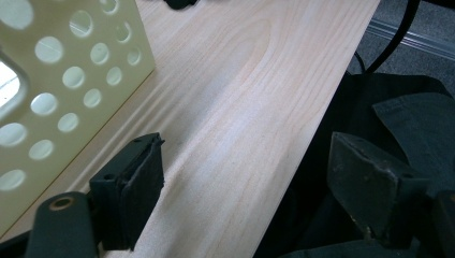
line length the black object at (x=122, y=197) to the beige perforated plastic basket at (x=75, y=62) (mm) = 59
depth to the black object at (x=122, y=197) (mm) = 72
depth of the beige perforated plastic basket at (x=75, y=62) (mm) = 92
